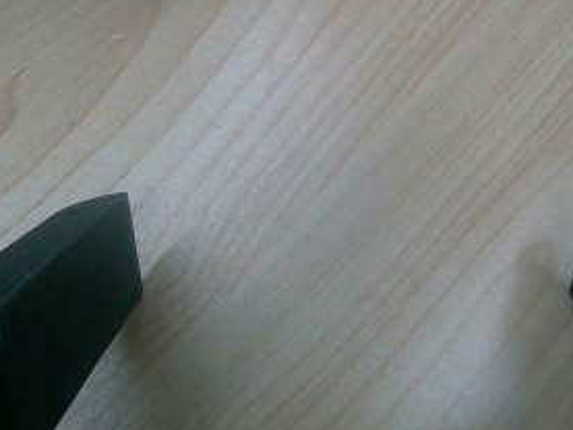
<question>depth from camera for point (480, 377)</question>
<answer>About 9.4 cm.</answer>
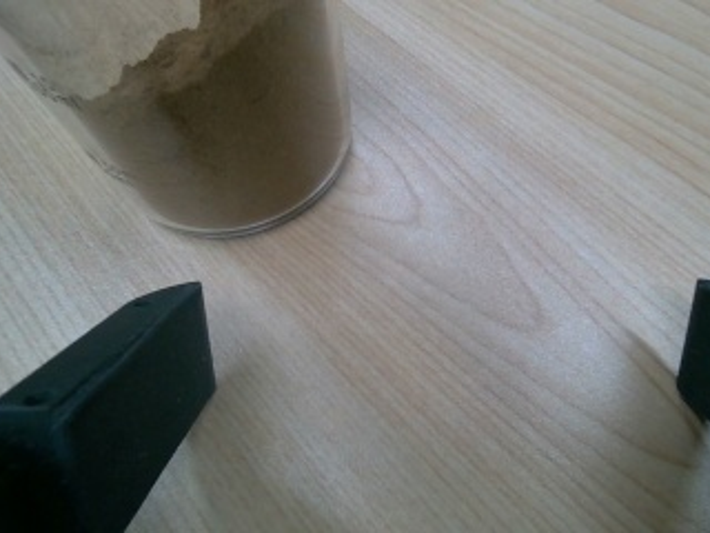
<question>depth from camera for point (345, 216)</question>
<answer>About 13.2 cm.</answer>
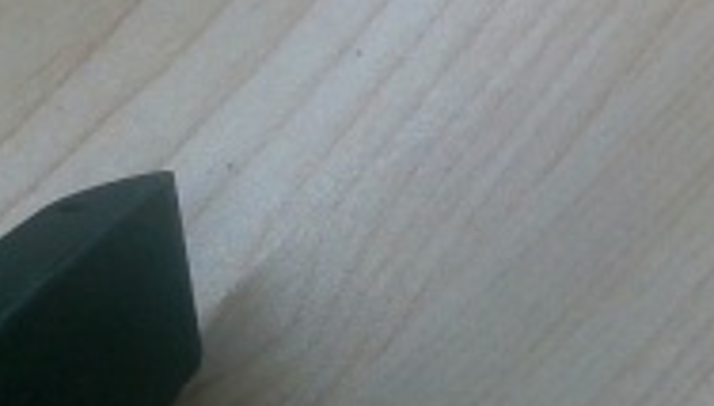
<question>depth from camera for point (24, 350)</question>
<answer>About 6.7 cm.</answer>
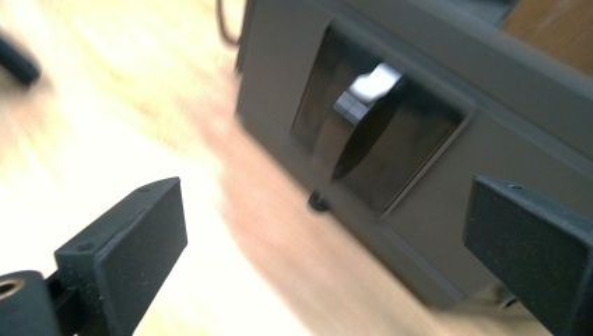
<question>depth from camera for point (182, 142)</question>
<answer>About 20.4 cm.</answer>
